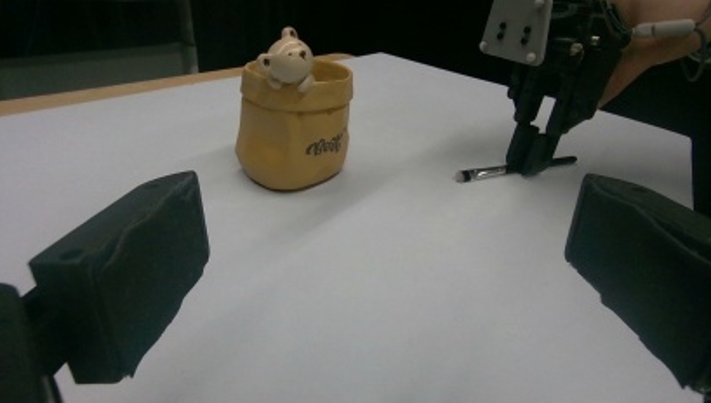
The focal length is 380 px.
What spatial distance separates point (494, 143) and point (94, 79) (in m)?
1.70

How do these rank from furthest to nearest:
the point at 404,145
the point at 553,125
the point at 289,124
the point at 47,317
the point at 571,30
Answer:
the point at 404,145 → the point at 553,125 → the point at 571,30 → the point at 289,124 → the point at 47,317

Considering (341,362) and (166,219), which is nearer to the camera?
(166,219)

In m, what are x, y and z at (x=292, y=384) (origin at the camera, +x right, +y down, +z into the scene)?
(-0.025, 0.074, 0.151)

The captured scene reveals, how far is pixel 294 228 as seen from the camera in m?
0.24

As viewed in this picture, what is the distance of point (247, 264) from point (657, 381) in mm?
206

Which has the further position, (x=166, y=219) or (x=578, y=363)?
(x=578, y=363)

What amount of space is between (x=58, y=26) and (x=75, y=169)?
1.55 m

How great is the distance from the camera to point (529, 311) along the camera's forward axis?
19.9 centimetres

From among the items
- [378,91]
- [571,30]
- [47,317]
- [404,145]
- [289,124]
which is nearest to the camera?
[47,317]

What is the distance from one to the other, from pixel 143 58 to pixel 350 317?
1828 millimetres

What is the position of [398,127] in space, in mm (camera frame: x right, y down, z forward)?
(47, -80, 408)

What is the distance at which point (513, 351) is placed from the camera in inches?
6.93

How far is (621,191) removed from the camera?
0.07 m

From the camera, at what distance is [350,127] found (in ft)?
1.29

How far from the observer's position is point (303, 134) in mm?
253

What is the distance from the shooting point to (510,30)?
27.2 centimetres

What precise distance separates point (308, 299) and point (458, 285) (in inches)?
3.28

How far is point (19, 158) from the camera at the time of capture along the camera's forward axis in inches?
10.70

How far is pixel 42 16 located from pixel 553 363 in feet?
6.01

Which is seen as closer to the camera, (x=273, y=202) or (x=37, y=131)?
(x=273, y=202)

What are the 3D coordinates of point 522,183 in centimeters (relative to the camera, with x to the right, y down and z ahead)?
(14.7, -1.6, 33.0)

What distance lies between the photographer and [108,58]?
1.52 m
